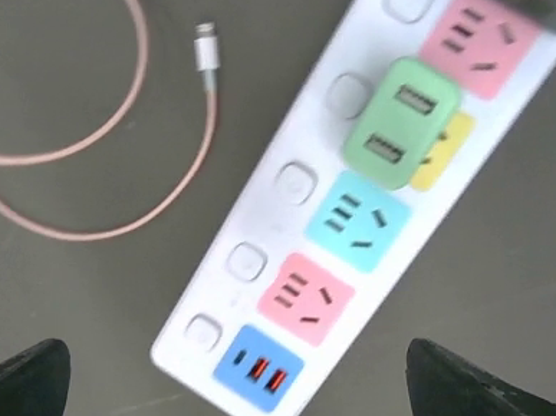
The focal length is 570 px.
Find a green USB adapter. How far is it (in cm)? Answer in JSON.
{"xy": [402, 118], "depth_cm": 18.4}
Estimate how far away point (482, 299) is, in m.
0.264
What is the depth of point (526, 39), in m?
0.208
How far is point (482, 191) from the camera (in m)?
0.252
